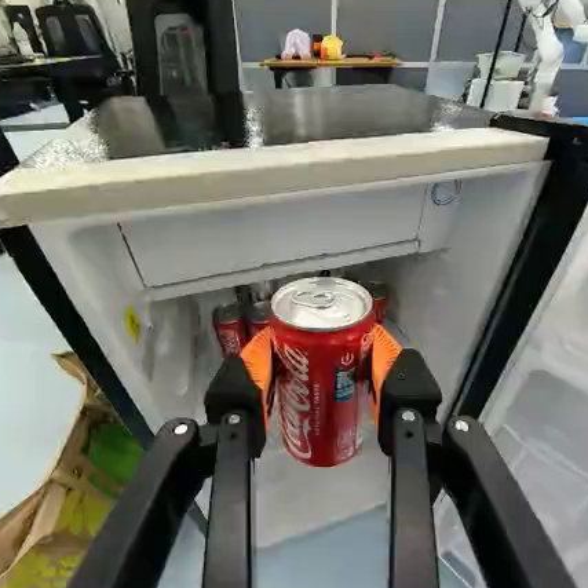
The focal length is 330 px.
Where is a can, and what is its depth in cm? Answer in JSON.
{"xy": [322, 314], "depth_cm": 17.1}
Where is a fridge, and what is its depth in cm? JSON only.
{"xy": [563, 273], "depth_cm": 28.8}
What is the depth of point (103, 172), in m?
0.224
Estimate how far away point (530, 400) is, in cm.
34.7
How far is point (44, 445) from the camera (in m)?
0.902
